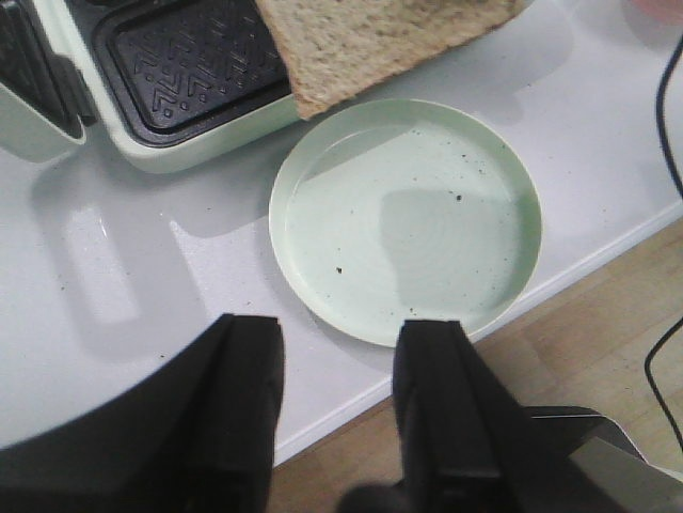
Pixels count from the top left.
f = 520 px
**How far does the camera sit from the point at column 361, row 39 in centimetres?**
28.6

**How far is the point at column 18, row 404 from me, looking through this camera in centimetres?**
33.2

**From this vantage point, how far off is the point at column 343, row 166 in centimetres?**
38.8

**How far away does the point at column 257, row 425 sit from the point where this was shot in centimetres?**
8.0

**Depth to the point at column 124, row 88, please. Use centimetres.**
35.1

